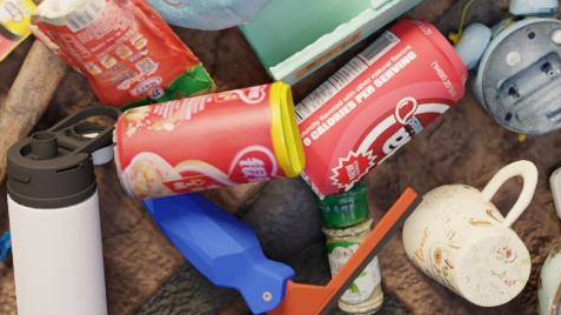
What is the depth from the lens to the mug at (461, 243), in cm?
84.6
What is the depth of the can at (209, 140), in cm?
76.5
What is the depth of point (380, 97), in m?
0.77
